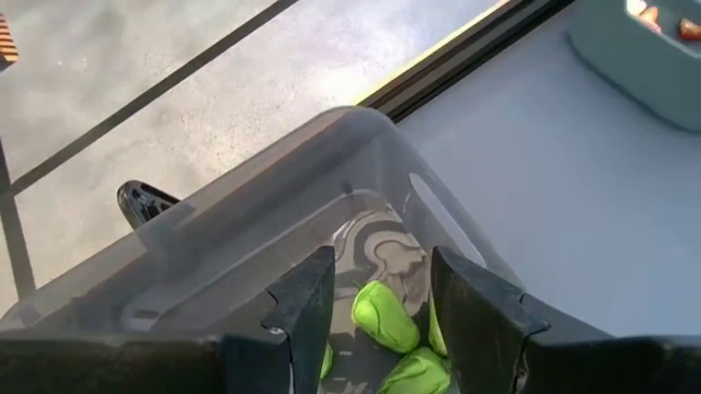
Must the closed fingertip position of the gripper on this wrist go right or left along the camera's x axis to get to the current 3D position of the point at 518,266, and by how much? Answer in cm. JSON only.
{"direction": "right", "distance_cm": 8.4}

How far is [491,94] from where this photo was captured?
240 millimetres

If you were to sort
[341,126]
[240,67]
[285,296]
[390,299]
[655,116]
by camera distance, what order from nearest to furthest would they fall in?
[285,296]
[341,126]
[390,299]
[655,116]
[240,67]

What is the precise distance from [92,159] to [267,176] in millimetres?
1606

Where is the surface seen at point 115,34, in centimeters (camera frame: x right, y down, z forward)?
(-113.1, -78.7, 166.5)

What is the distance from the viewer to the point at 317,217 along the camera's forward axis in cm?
22.8

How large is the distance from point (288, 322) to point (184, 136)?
1.447m

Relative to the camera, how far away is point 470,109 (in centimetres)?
24.0

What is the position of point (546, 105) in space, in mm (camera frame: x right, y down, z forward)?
(126, -62, 230)

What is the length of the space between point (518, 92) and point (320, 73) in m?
1.164

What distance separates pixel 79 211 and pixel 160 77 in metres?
0.632

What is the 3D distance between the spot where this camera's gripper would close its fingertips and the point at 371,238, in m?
0.107

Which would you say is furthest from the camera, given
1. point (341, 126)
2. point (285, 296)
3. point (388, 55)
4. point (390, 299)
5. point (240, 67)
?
point (240, 67)

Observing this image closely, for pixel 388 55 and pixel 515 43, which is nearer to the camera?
pixel 515 43

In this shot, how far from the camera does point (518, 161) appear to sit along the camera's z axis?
22.2 centimetres

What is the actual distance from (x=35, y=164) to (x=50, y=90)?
0.392 meters

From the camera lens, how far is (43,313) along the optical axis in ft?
0.507

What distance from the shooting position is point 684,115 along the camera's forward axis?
7.84 inches

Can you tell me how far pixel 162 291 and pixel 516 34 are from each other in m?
0.294

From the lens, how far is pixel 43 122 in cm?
156.1

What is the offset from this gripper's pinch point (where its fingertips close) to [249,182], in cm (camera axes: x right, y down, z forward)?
(-5.7, -2.7, 5.1)

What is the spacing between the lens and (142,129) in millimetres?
1397

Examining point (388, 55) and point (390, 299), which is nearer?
point (390, 299)

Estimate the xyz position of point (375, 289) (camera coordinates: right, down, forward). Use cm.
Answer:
(1.1, 4.7, 18.6)

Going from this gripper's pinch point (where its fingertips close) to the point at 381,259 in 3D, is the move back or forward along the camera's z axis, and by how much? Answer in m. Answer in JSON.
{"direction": "forward", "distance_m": 0.102}

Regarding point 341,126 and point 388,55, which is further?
point 388,55

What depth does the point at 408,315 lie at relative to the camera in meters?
0.186
